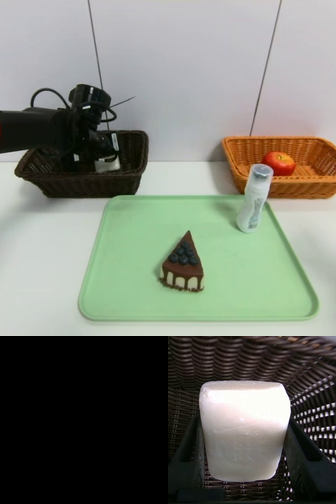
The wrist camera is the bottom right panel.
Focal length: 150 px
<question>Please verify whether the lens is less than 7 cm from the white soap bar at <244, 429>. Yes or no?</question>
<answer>No.</answer>
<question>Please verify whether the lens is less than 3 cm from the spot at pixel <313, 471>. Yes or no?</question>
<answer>No.</answer>
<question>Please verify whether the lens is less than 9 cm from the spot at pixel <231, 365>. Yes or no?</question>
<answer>No.</answer>
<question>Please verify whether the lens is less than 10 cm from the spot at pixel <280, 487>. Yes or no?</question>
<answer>No.</answer>
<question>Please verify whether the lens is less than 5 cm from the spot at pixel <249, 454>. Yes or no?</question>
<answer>No.</answer>
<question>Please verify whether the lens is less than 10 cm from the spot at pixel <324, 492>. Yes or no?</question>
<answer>Yes.</answer>
